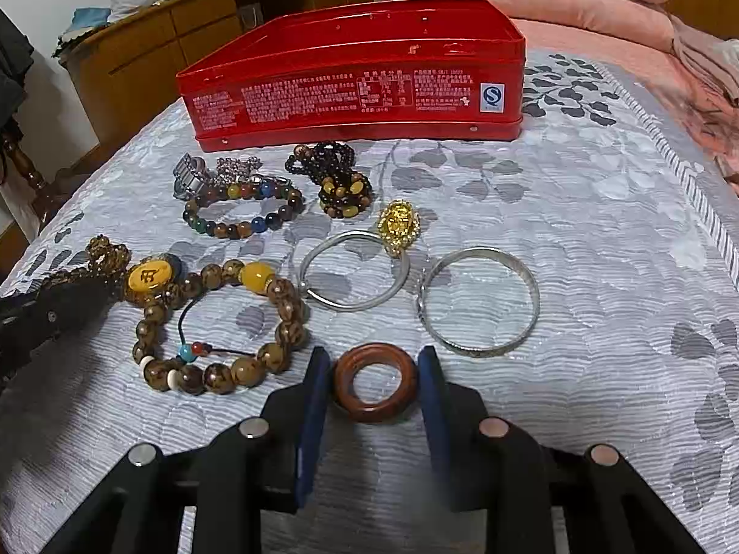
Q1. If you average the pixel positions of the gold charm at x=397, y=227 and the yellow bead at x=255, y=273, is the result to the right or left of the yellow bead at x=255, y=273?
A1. right

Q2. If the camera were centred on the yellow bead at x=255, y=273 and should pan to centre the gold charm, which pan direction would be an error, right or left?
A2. left

